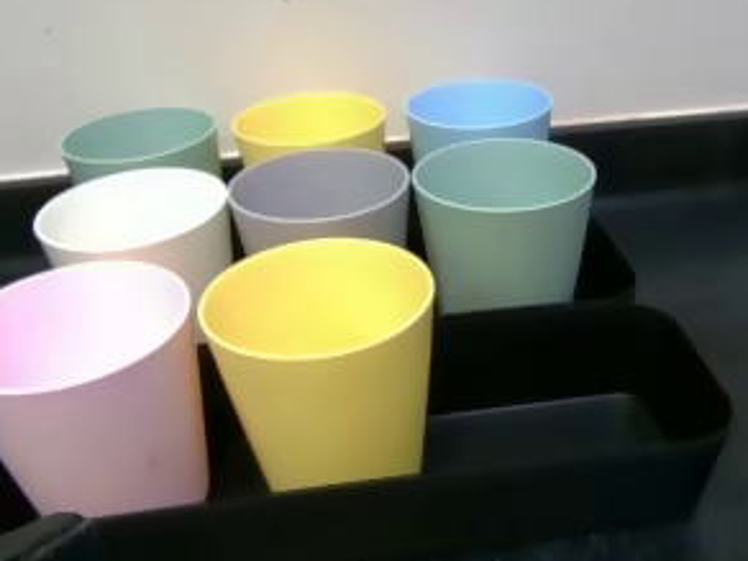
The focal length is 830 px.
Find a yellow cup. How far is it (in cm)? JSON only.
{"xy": [313, 311], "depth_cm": 29.6}
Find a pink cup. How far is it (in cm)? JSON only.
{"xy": [65, 357], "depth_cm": 27.9}
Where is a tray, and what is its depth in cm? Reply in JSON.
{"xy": [582, 411], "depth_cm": 33.8}
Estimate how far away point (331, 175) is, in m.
0.372
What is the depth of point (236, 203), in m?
0.350
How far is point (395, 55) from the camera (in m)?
0.451
